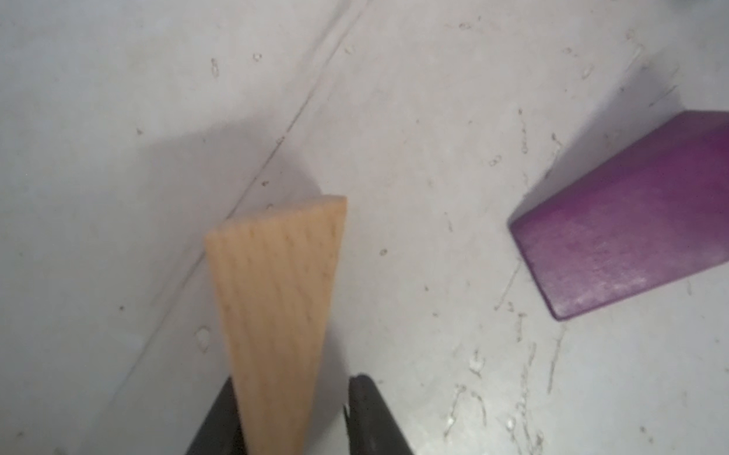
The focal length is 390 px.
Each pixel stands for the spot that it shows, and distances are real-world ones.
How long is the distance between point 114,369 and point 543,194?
0.385 feet

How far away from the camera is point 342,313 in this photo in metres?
0.104

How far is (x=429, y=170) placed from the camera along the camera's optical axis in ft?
0.347

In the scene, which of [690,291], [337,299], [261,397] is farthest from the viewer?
[690,291]

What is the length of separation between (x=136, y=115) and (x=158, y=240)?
2.9 cm

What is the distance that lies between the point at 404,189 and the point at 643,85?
0.074 m

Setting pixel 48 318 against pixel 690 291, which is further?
pixel 690 291

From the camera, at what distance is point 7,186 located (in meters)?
0.081

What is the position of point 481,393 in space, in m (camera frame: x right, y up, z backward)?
(0.029, -0.040, -0.115)

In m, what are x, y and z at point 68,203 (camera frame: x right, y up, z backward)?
(-0.071, 0.005, -0.085)

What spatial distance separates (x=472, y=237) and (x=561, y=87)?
0.046 metres

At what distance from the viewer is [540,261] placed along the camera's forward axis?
0.375 ft

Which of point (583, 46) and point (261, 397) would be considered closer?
point (261, 397)

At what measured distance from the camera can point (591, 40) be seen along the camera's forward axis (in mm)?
114

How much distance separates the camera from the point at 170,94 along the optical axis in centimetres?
8.8

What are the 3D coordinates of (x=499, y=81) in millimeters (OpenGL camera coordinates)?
(35, 37, -108)

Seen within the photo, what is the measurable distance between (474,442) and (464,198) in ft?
0.196

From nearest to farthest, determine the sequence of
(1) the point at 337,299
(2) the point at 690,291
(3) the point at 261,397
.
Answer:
(3) the point at 261,397
(1) the point at 337,299
(2) the point at 690,291

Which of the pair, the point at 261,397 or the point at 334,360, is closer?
the point at 261,397

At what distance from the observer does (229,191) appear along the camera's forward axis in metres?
0.094

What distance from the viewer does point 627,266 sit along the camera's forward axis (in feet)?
0.371

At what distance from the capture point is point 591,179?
11.3 centimetres
